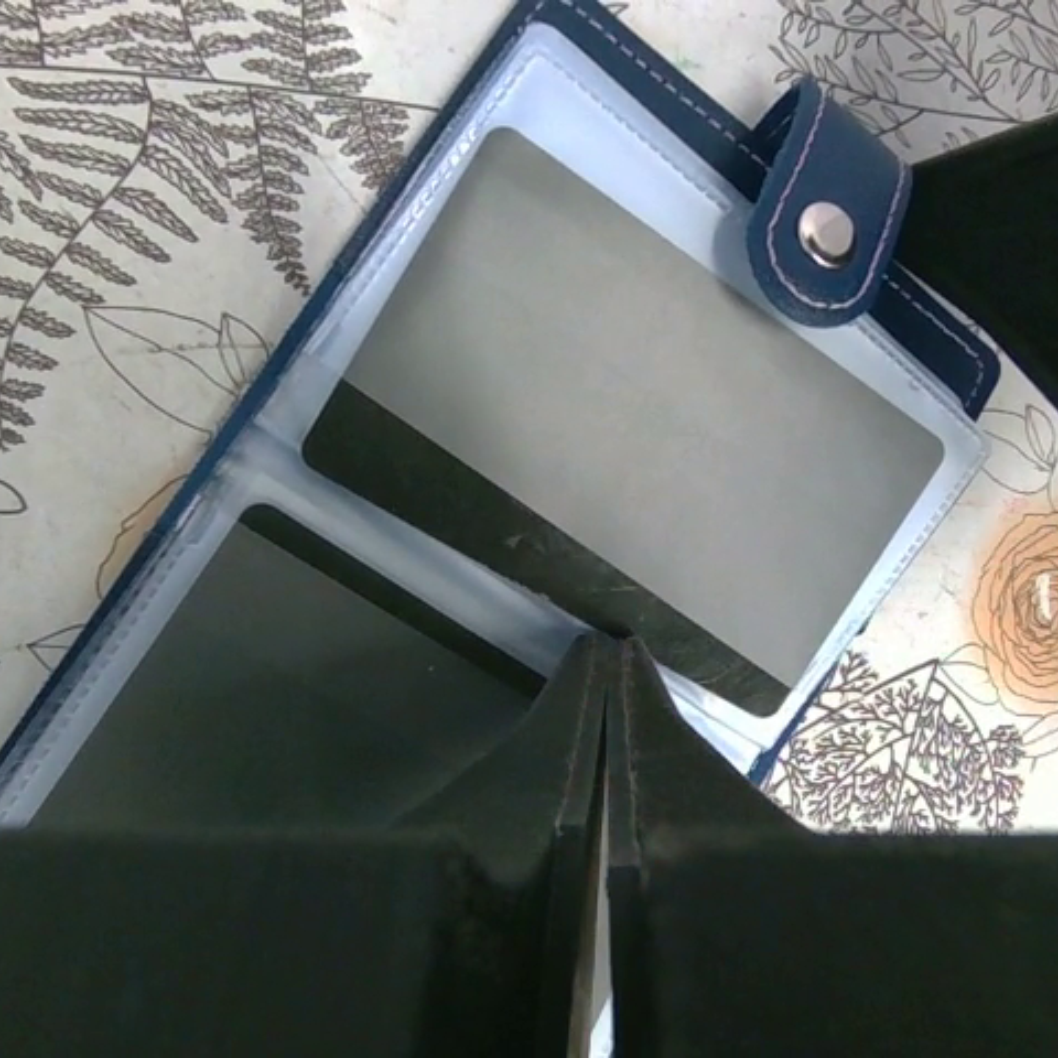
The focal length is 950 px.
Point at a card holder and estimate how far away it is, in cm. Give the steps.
Position in the image: (609, 406)
Endpoints: (265, 371), (780, 733)
Apparent size = √((780 − 265)² + (733 − 371)²) = 629 px
Physical size ≈ 9.8 cm
Distance = focal length × physical size ÷ apparent size = 950 × 9.8 ÷ 629 = 14.8 cm
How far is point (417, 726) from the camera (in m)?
0.14
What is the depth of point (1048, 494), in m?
0.18
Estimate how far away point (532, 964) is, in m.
0.05
